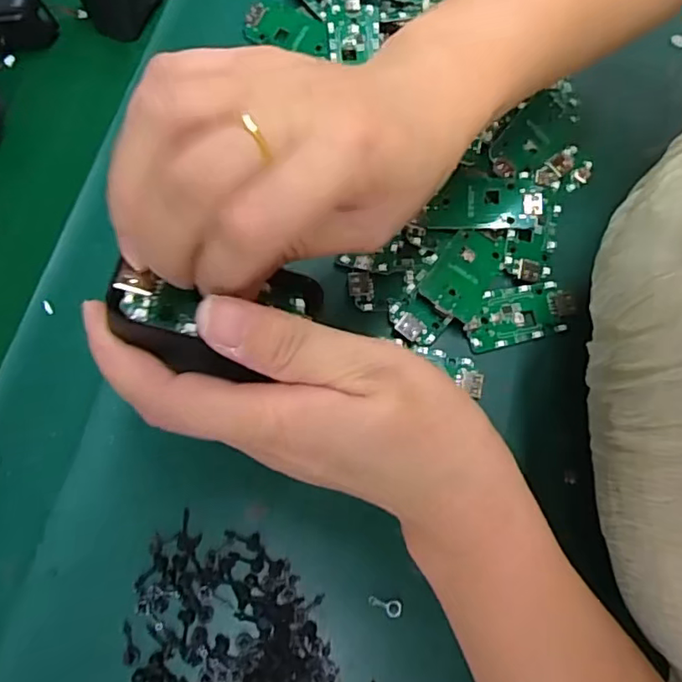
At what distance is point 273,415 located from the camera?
0.17 metres

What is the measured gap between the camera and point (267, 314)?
171 millimetres

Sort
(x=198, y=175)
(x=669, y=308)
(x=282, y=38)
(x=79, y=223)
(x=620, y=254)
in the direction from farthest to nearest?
(x=282, y=38), (x=79, y=223), (x=620, y=254), (x=669, y=308), (x=198, y=175)

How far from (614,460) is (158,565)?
0.20m

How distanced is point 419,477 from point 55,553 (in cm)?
18.7

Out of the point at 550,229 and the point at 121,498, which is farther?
the point at 550,229

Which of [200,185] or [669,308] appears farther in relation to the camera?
[669,308]

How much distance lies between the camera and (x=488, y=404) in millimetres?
296

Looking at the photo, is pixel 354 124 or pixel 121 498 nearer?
pixel 354 124

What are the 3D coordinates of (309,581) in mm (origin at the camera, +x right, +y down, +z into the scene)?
(-15, 112, 266)

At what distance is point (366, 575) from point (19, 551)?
0.523 feet

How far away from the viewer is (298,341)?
170 mm

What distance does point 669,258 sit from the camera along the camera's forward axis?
0.605 feet

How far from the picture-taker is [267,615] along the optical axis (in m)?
0.26

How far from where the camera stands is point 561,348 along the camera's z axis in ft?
1.03

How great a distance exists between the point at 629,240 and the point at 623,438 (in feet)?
0.23

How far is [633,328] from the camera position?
199 millimetres

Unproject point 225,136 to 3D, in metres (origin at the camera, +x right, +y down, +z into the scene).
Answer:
(-0.031, -0.054, 0.151)

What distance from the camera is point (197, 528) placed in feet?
0.88

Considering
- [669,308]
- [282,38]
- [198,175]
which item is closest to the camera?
[198,175]

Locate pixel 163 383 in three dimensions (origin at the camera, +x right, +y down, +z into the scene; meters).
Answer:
(-0.053, 0.013, 0.172)

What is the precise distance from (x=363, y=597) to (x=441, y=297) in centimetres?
15.3

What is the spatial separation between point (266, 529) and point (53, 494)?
0.10m
